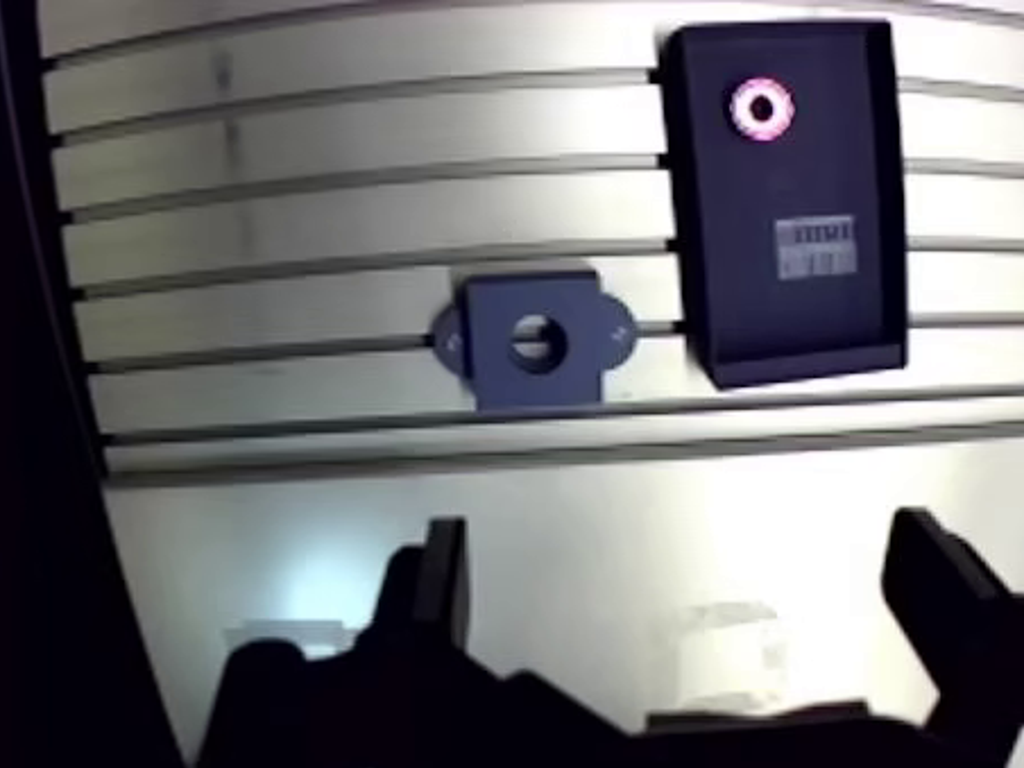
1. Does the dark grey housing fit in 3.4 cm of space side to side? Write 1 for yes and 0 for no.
0
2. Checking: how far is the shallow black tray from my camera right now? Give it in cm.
Roughly 50.1 cm
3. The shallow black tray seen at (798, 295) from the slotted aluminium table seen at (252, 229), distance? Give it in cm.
Roughly 32.8 cm
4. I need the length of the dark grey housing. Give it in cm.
Roughly 12.2 cm
